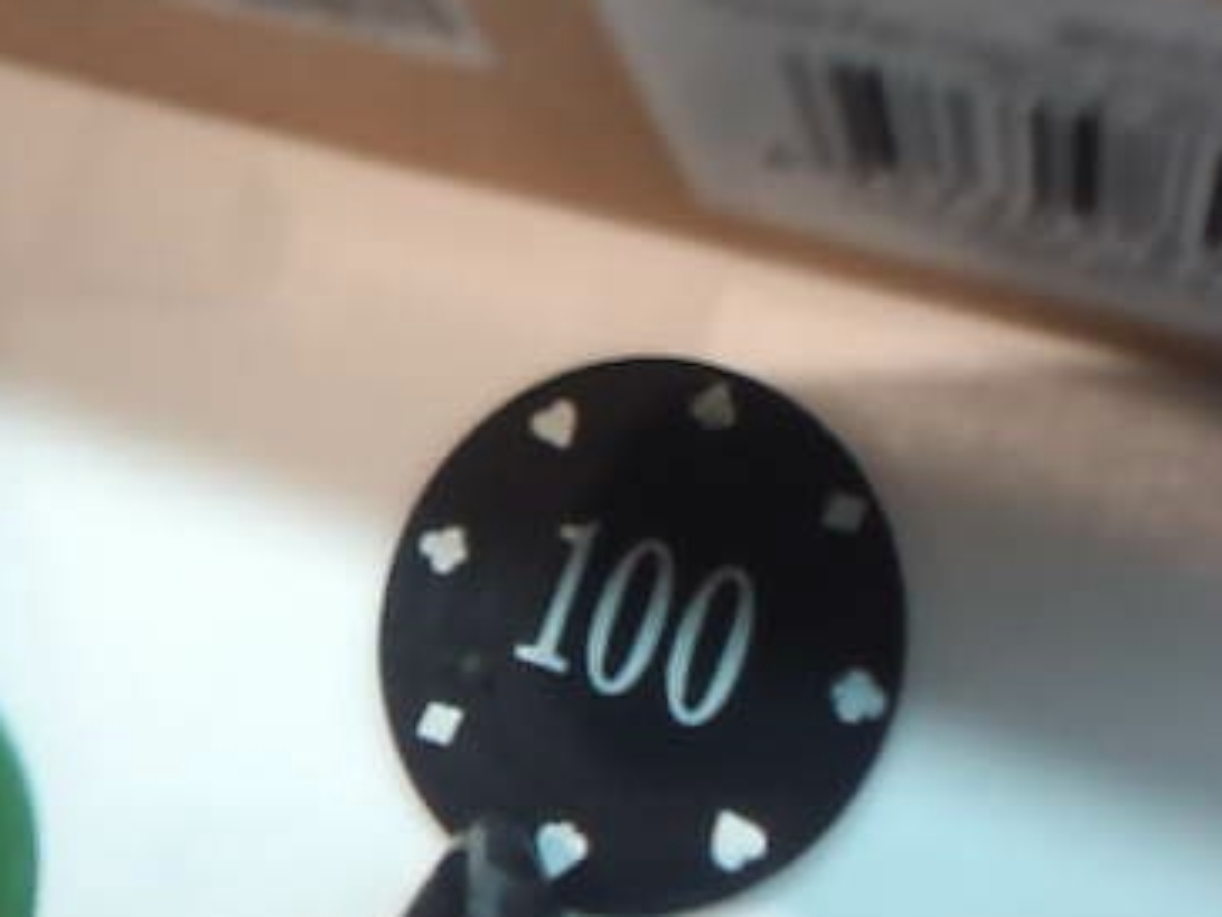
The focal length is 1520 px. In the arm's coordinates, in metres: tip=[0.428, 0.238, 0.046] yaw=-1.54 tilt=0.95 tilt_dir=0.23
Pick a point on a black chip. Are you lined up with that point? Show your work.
Black chip: pixel (642, 633)
Where the gripper would land, going straight down: (546, 859)
Error right in the image: about 0.006 m
Error up in the image: about 0.015 m
Image right, in the arm's axes = (cos(yaw), sin(yaw)) = (cos(-1.54), sin(-1.54)) = (0.031, -1.000)
Image up, in the arm's axes = (-sin(yaw), cos(yaw)) = (1.000, 0.031)
Move = error right * image right + error up * image up = 0.006 * (0.031, -1.000) + 0.015 * (1.000, 0.031) = (0.015, -0.006) m
Goal = tip + move = (0.428, 0.238) + (0.015, -0.006) = (0.443, 0.232) m
Length of the move = sqrt(0.015^2 + (-0.006)^2) = 0.016 m
Lined up (within 0.02 m)? 0.016 < 0.02, so yes
